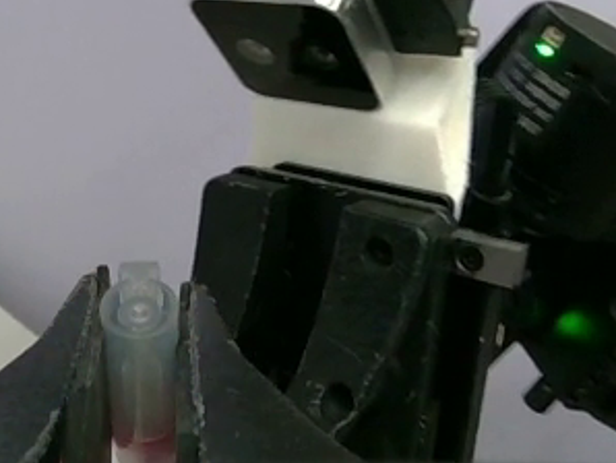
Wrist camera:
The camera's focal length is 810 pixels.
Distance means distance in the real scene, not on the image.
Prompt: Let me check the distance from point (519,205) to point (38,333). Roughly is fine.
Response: The distance is about 0.67m.

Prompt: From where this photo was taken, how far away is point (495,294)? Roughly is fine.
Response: The depth is 0.19m.

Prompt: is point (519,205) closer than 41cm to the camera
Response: Yes.

